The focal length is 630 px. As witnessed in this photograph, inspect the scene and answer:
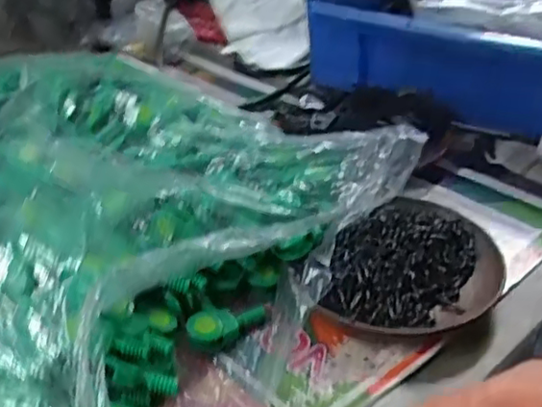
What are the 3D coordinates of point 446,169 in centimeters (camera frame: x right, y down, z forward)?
(12.1, -2.2, 46.5)

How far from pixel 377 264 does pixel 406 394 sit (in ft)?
0.23

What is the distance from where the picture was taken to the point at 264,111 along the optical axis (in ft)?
1.83

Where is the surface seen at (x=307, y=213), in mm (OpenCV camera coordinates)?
(19, 6, 351)

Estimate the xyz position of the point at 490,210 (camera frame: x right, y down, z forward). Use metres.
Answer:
(0.139, 0.006, 0.428)

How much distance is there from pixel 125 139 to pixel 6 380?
18.3 centimetres

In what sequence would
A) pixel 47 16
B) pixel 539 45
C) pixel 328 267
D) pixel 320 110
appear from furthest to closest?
pixel 47 16, pixel 320 110, pixel 539 45, pixel 328 267

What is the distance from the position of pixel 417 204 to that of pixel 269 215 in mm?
104

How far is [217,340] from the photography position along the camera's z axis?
0.32 metres

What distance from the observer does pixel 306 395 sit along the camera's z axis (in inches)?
11.92

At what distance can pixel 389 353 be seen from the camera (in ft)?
1.06

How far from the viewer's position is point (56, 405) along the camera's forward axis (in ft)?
0.86

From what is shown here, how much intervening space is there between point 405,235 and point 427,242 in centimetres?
1.2

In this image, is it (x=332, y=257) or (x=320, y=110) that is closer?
(x=332, y=257)

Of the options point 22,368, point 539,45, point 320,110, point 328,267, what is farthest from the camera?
point 320,110

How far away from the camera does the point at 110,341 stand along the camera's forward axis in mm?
296

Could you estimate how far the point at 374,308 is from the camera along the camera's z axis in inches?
12.99

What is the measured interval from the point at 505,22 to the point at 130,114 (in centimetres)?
27.1

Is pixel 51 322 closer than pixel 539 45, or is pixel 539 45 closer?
pixel 51 322

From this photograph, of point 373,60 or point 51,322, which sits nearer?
point 51,322

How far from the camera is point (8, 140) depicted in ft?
1.26

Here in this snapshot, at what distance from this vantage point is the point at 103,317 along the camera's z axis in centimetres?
30.2

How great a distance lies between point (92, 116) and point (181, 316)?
6.27 inches
